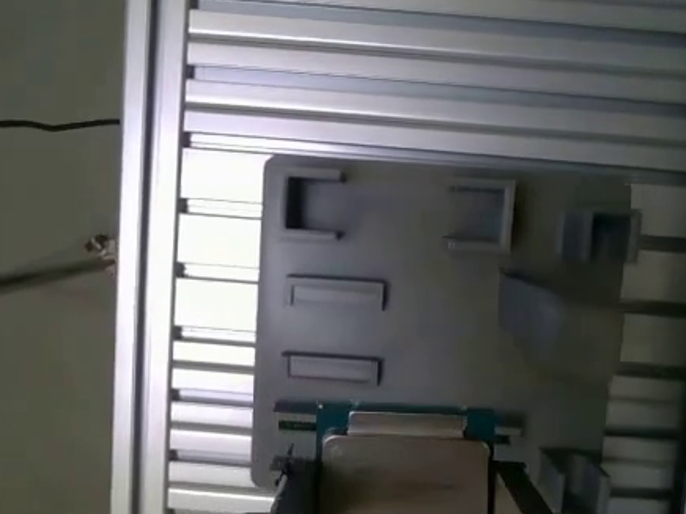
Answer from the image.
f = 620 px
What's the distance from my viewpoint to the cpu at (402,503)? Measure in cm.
15.5 centimetres.

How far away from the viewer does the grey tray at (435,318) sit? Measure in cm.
37.4 centimetres.

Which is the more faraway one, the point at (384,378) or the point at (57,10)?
The point at (57,10).

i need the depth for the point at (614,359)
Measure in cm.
23.3 centimetres.

